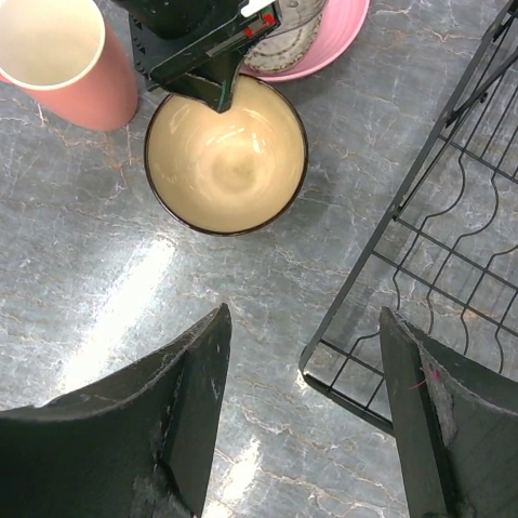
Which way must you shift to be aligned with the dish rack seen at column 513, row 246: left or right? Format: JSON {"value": "right"}
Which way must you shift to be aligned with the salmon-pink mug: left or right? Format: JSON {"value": "left"}
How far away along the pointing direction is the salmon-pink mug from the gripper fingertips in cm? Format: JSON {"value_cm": 26.1}
